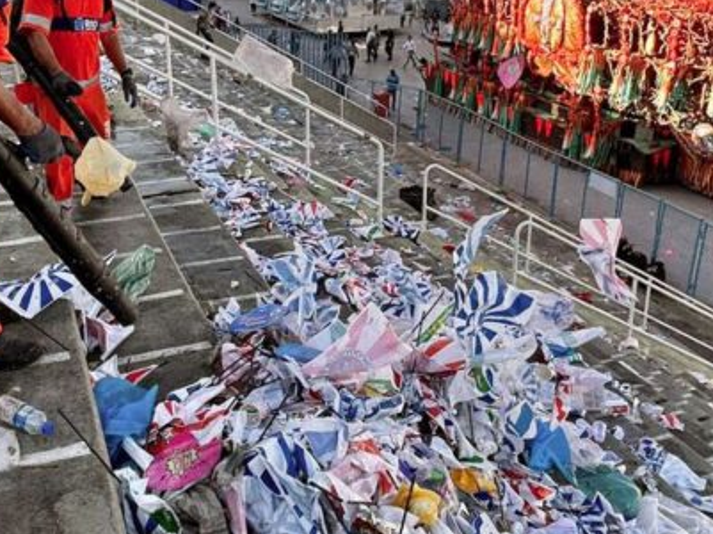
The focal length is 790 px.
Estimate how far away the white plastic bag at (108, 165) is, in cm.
321.3
